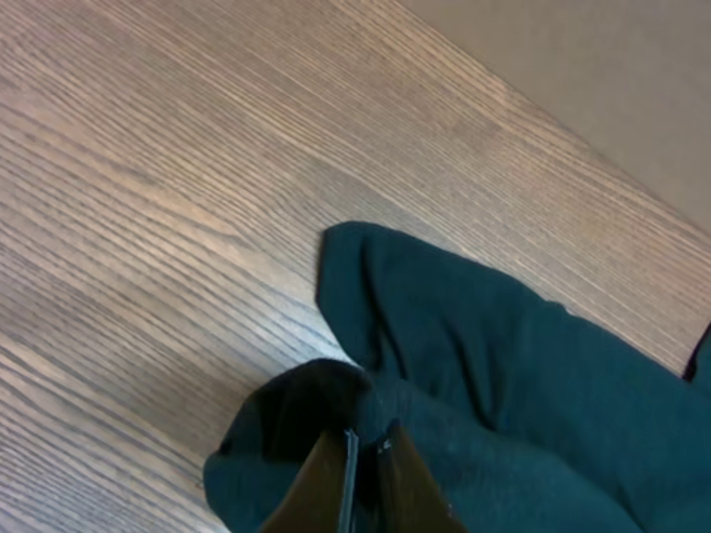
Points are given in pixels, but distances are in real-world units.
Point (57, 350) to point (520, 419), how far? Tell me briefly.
Just about 11.5 in.
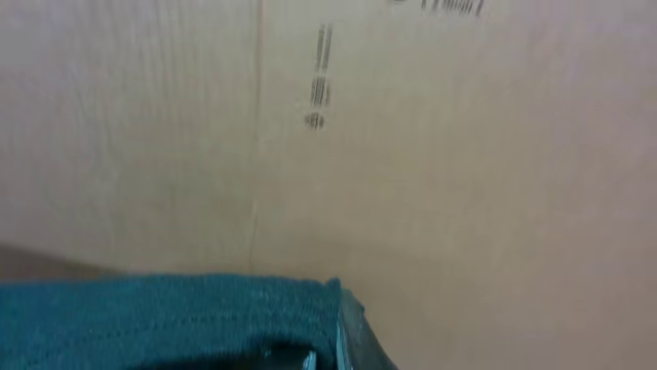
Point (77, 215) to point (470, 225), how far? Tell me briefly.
Just about 15.2 in.
